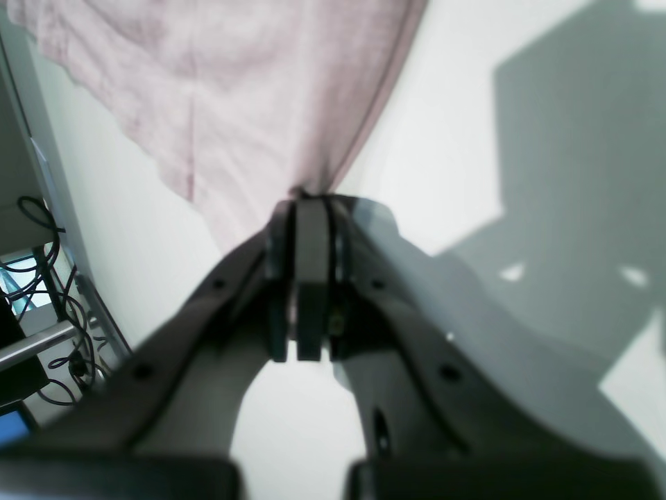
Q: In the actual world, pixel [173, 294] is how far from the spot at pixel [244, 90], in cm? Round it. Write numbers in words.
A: Eighteen centimetres
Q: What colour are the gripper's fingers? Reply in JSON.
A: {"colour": "black"}
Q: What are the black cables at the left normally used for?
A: Carrying power or data
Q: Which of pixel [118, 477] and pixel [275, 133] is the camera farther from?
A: Pixel [275, 133]
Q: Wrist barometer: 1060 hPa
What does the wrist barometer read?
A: The wrist barometer reads 1060 hPa.
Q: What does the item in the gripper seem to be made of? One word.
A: Fabric
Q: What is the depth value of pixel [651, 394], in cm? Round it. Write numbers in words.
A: Seven centimetres
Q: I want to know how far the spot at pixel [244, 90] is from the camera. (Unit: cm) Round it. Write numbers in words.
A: Twelve centimetres
